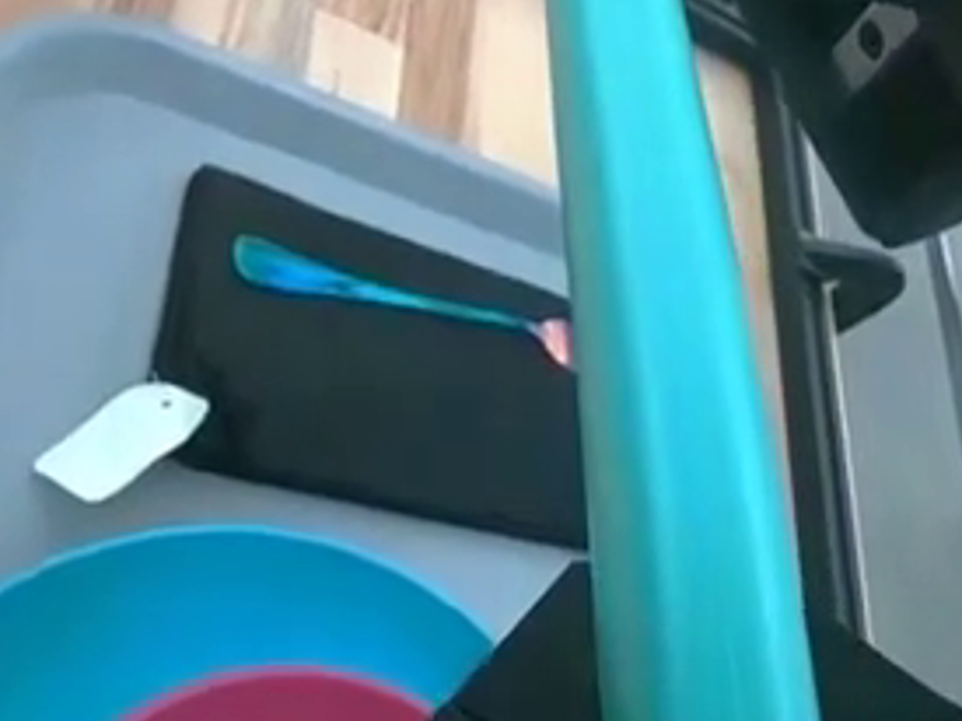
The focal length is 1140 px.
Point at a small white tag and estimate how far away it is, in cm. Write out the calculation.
Location: (145, 421)
Edge pixels: (61, 486), (184, 393)
Size in pixels = √((184 - 61)² + (486 - 393)²) = 154 px
Real size ≈ 4.8 cm
Distance from the camera = focal length × real size / size in pixels = 1140 × 4.8 / 154 = 35.5 cm
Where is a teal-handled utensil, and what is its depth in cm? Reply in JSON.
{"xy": [278, 271], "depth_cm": 42.7}
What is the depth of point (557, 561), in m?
0.462
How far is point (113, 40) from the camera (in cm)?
41.6
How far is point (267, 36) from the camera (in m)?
0.486
